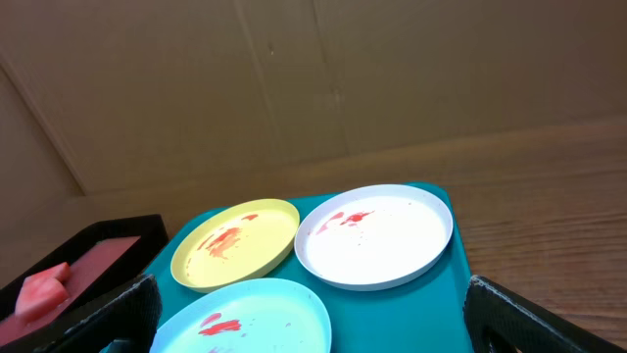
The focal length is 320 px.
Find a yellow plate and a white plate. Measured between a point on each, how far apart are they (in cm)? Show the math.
Yellow plate: pixel (236, 246), depth ≈ 45.5 cm
White plate: pixel (373, 236), depth ≈ 38.7 cm
Gap across the image ≈ 18.5 cm
Depth gap = 45.5 - 38.7 = 6.8 cm
Distance = √(gap across the image² + depth gap²) = √(18.5² + 6.8²) = 19.7 cm
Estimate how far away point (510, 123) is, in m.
0.54
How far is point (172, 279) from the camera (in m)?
0.43
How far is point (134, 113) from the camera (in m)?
0.75
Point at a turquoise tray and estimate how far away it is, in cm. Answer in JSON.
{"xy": [406, 318], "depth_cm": 28.2}
